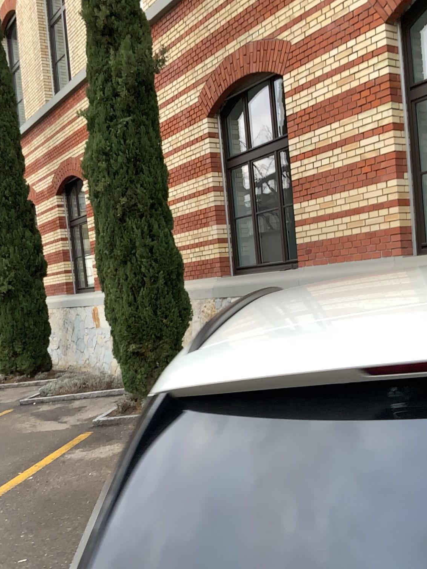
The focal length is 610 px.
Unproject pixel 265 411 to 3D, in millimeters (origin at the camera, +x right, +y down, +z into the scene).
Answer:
(76, 185, 875)

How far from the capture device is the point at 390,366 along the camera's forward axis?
768 millimetres

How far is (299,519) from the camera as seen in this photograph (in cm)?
73

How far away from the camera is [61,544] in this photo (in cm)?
375

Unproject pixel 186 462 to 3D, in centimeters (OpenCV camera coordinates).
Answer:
(-4, 26, 87)

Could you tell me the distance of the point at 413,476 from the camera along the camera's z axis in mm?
711

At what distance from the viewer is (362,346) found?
0.83 metres

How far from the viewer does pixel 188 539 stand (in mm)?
774

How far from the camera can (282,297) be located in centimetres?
143

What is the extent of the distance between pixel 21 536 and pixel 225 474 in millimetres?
3722

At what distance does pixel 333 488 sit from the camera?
74cm

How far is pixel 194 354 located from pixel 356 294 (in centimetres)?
37

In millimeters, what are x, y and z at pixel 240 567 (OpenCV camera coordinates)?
(32, 340, 718)

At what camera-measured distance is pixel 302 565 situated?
69 cm

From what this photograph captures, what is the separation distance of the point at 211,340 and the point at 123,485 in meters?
0.34
